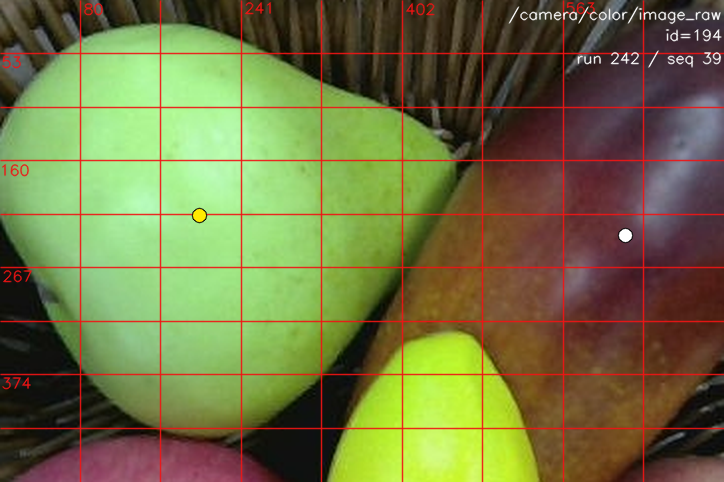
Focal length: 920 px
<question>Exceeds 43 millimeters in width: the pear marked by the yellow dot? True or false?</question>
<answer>True</answer>
